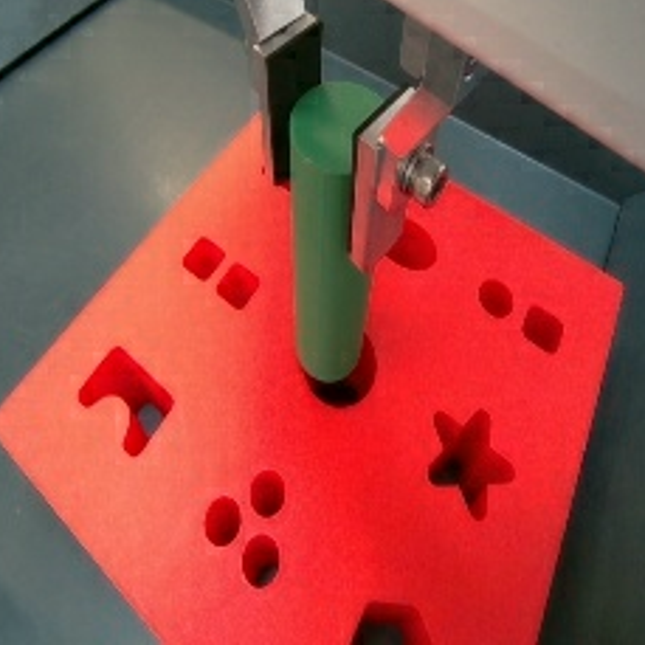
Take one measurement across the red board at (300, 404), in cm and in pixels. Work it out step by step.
True span ~ 24.7 cm
Opposite edges: (58, 343), (577, 475)
Span in the image = sqrt((577 - 58)**2 + (475 - 343)**2) = 536 px
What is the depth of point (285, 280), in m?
0.24
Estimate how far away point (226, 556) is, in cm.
17.6
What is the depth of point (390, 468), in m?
0.19
